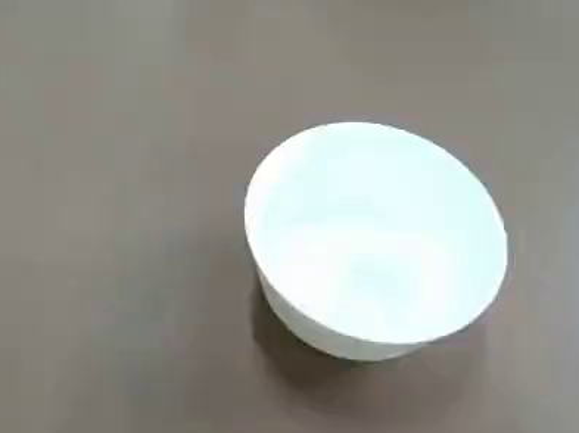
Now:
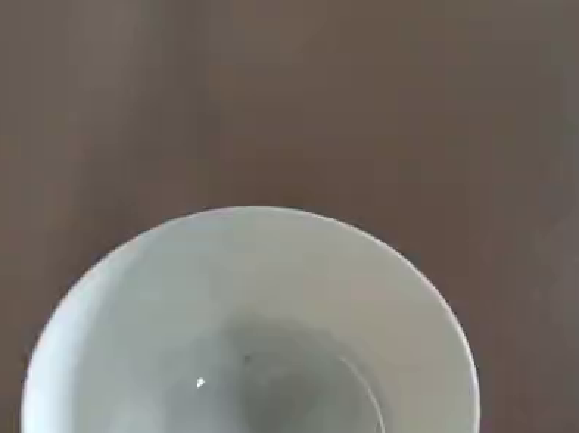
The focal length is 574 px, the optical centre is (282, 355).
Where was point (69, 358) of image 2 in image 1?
[263, 192]
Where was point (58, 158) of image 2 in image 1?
[219, 68]
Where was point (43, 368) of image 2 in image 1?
[253, 193]
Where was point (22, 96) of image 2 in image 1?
[192, 17]
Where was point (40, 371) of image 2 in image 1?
[252, 194]
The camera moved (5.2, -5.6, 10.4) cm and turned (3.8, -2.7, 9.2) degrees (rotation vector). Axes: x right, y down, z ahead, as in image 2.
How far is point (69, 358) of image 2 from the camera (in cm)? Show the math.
Same point in image 1: (263, 192)
Lens distortion: small
Without the rotation = (263, 192) rotated by (-3.8, 2.7, -9.2) degrees = (268, 235)
Parallax in x = 268 - 69 = 199 px
Pixels from centre = 268 - 282 = -14 px
Depth = (focal length * move right - pixels from centre * move ahead) / parallax = (574 * 5.2 - (-14) * 10.4) / 199 = (2984.8 - (-145.6)) / 199 = 3130.4 / 199 = 15.7 cm
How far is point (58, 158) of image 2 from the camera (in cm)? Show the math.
Same point in image 1: (219, 68)
Lens distortion: small
Without the rotation = (219, 68) rotated by (-3.8, 2.7, -9.2) degrees = (207, 126)
Parallax in x = 207 - 58 = 149 px
Pixels from centre = 207 - 282 = -75 px
Depth = (focal length * move right - pixels from centre * move ahead) / parallax = (574 * 5.2 - (-75) * 10.4) / 149 = (2984.8 - (-780)) / 149 = 3764.8 / 149 = 25.3 cm
